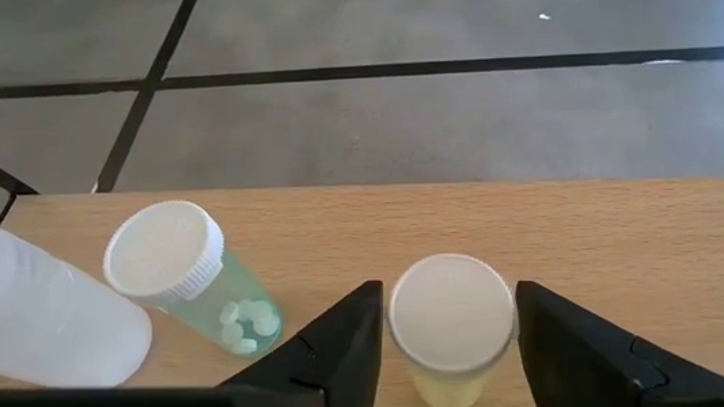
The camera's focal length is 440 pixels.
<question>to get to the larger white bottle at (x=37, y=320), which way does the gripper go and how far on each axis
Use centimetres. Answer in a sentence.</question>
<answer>Getting the fingertips onto the larger white bottle at (x=37, y=320) requires moving 11.0 cm left, 0.7 cm down and 0.5 cm forward.</answer>
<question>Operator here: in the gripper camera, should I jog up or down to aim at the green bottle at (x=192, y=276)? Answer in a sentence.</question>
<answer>To line up on the green bottle at (x=192, y=276), the camera view shows the gripper should go up.</answer>
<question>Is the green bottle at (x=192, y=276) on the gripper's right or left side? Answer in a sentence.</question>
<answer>Horizontally, the green bottle at (x=192, y=276) is offset from the gripper to the left.</answer>
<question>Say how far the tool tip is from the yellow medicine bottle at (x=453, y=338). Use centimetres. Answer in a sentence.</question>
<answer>The yellow medicine bottle at (x=453, y=338) lies roughly 1.8 cm from the fingertips.</answer>
